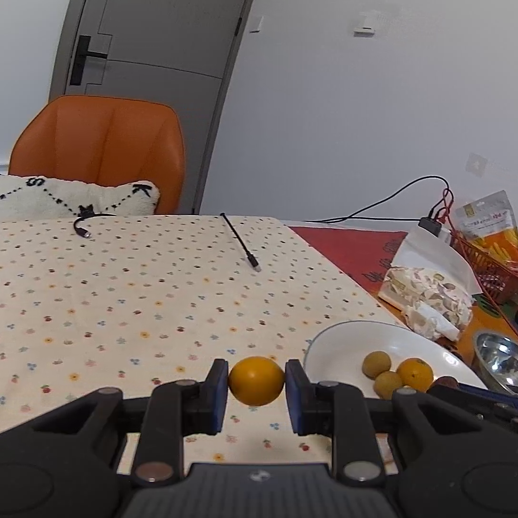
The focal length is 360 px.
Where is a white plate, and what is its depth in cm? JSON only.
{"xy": [335, 353], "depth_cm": 31.3}
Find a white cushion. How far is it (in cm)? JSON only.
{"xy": [7, 198], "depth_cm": 64.5}
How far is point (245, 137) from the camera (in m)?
1.539
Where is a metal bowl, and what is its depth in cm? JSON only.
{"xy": [502, 362], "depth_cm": 37.1}
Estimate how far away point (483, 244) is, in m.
0.696
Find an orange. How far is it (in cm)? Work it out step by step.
Location: (256, 379)
Endpoints: (244, 404), (267, 358)
Apparent size = √((267 − 244)² + (404 − 358)²) = 51 px
Actual size ≈ 2.2 cm
Distance from the camera = focal length × actual size / apparent size = 360 × 2.2 / 51 = 15.5 cm
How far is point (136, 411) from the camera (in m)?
0.094
